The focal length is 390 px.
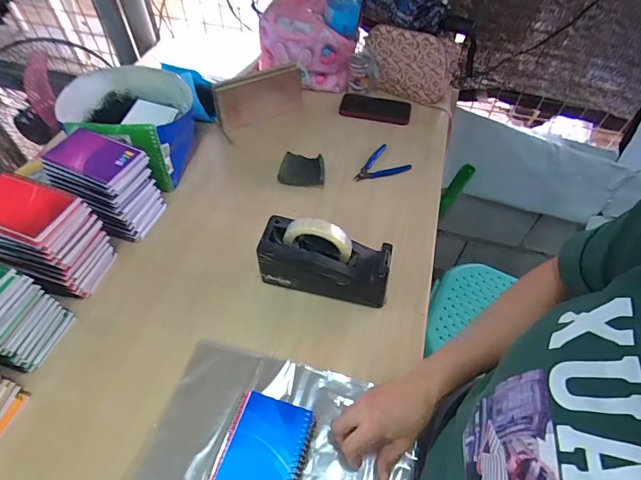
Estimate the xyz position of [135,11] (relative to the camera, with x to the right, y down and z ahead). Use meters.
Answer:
(-0.547, -0.675, 1.149)

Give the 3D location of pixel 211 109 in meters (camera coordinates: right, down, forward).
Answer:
(-0.266, -0.319, 0.948)

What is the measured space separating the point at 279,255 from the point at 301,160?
0.310m

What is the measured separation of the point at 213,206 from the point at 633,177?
4.027 ft

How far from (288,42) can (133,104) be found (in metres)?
0.389

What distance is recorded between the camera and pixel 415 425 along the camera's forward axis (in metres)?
0.443

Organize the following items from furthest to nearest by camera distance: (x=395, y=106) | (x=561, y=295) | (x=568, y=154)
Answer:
1. (x=568, y=154)
2. (x=395, y=106)
3. (x=561, y=295)

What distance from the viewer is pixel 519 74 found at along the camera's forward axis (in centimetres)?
110.2

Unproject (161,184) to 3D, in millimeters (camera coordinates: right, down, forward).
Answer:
(-324, -113, 790)

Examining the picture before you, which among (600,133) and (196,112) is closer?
(196,112)

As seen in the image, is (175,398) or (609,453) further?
(175,398)

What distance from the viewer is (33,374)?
568mm

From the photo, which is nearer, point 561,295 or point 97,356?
point 561,295

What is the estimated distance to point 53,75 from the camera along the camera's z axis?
1.388m

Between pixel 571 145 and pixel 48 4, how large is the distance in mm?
1686

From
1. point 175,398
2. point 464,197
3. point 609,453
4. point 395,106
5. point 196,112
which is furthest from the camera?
point 464,197

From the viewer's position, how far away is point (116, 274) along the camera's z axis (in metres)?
0.689

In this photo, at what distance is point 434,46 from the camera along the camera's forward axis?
0.949 m

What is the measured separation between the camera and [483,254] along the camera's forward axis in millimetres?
1532

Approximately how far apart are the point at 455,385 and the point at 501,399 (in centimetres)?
20.4

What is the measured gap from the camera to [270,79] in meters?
0.900

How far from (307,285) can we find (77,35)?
1259mm

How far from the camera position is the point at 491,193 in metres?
1.280
